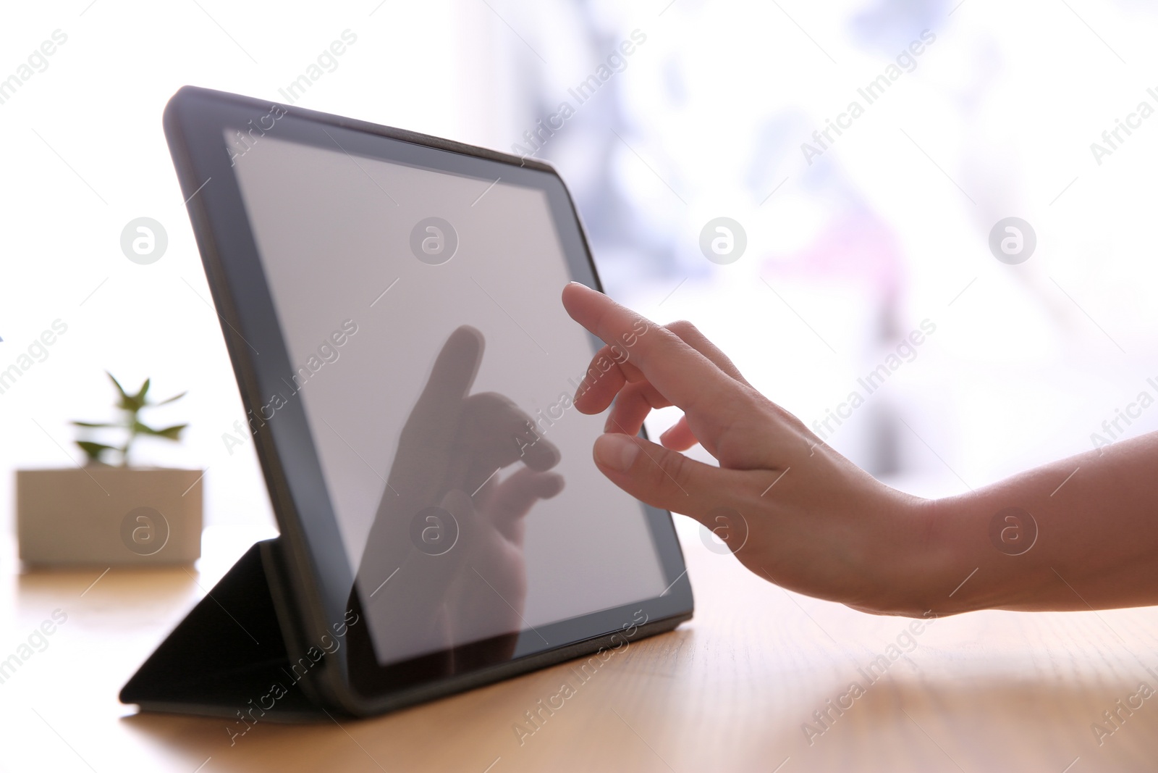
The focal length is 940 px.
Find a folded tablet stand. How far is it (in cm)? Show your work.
Location: (225, 653)
Edges: (176, 711), (276, 539)
Size in the image = √((276 - 176)² + (711 - 539)²) = 199 px
True size ≈ 5.4 cm
Depth = focal length × true size / size in the image = 940 × 5.4 / 199 = 25.5 cm
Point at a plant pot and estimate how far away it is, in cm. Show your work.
Location: (109, 516)
Edges: (17, 516), (200, 516)
Size in the image = 200 - 17 = 183 px
True size ≈ 9.2 cm
Depth = focal length × true size / size in the image = 940 × 9.2 / 183 = 47.3 cm
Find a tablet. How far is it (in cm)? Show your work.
Location: (415, 402)
Edges: (281, 106), (530, 666)
Size in the image = √((530 - 281)² + (666 - 106)²) = 613 px
True size ≈ 18.7 cm
Depth = focal length × true size / size in the image = 940 × 18.7 / 613 = 28.7 cm
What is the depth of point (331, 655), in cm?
23.7
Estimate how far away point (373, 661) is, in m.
0.247
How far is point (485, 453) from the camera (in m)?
0.301
